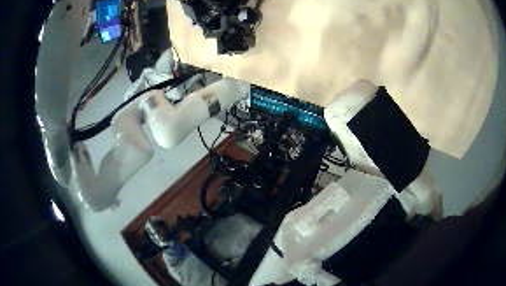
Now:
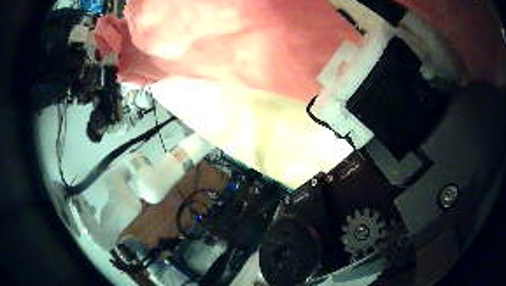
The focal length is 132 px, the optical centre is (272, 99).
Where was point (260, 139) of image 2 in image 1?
[294, 42]
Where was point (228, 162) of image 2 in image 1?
[260, 113]
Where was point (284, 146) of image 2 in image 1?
[322, 39]
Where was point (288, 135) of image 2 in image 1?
[323, 22]
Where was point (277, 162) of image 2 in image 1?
[317, 69]
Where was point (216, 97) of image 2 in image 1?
hidden
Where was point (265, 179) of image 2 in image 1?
[303, 122]
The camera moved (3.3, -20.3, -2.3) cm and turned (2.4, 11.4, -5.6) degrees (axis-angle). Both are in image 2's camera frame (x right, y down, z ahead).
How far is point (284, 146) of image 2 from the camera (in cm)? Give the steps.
Match in image 1: (322, 39)
Lens distortion: too large to triangulate
Depth by eye ≈ 28.0 cm
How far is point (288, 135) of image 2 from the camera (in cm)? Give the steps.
Match in image 1: (323, 22)
Lens distortion: too large to triangulate
Depth by eye ≈ 26.5 cm
